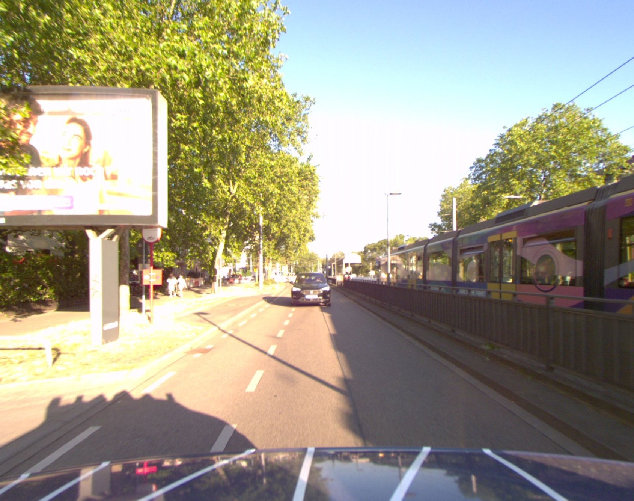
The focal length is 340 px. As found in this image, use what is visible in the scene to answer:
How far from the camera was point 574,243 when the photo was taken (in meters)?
7.25

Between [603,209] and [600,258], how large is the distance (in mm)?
918

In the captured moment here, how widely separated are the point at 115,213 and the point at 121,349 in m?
2.83

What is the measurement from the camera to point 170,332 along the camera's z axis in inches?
357

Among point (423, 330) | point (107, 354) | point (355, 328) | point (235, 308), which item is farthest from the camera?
point (235, 308)

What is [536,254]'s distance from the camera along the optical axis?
8.44 m

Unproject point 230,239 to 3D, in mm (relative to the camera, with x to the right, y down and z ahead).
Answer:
(-7579, -853, 29754)

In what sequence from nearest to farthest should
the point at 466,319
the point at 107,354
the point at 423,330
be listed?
1. the point at 466,319
2. the point at 107,354
3. the point at 423,330

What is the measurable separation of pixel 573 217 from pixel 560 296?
1717 mm

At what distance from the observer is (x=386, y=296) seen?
13105 millimetres

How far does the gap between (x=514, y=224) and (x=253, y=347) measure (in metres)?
7.84

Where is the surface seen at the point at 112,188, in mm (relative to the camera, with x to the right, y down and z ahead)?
(-4200, -1246, 7057)

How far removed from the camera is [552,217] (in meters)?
8.02

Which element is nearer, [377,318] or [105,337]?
[105,337]

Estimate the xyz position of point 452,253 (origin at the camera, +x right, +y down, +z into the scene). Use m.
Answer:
(5.31, 0.16, 13.60)

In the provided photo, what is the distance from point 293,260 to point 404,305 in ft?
190

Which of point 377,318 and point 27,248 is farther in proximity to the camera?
point 27,248

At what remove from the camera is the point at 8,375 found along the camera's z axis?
5116 millimetres

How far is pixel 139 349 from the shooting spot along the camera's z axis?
23.3ft

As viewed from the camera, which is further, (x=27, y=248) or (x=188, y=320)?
(x=27, y=248)

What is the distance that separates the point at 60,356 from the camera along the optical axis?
21.0ft

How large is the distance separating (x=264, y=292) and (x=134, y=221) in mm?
20688

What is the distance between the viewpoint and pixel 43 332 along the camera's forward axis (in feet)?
31.4
